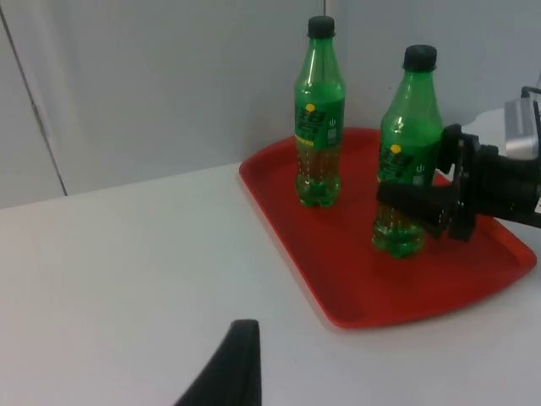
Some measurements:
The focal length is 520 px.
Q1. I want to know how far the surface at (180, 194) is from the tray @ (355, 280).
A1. 283 millimetres

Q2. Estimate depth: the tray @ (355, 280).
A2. 576 millimetres

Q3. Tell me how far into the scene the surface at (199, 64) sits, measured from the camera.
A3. 661 millimetres

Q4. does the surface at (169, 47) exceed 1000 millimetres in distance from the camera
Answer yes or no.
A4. no

